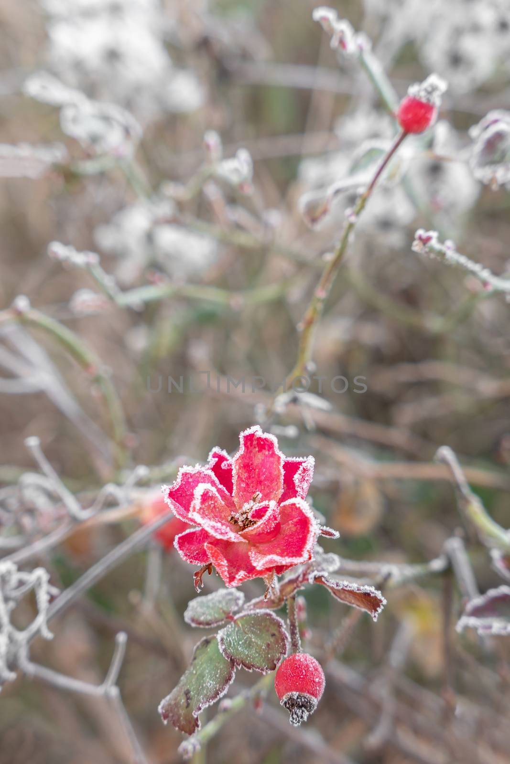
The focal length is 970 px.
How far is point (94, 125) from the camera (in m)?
0.464
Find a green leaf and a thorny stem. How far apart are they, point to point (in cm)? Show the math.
Green leaf: pixel (198, 686), depth ≈ 27.2 cm
Thorny stem: pixel (332, 271), depth ≈ 33.4 cm
Gap in the image plane ≈ 13.1 cm
Depth gap = 33.4 − 27.2 = 6.2 cm
Distance = √(gap in the image plane² + depth gap²) = √(13.1² + 6.2²) = 14.5 cm
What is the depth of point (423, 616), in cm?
50.0
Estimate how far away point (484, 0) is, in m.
0.474
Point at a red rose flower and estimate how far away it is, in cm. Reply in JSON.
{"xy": [244, 510], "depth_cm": 27.7}
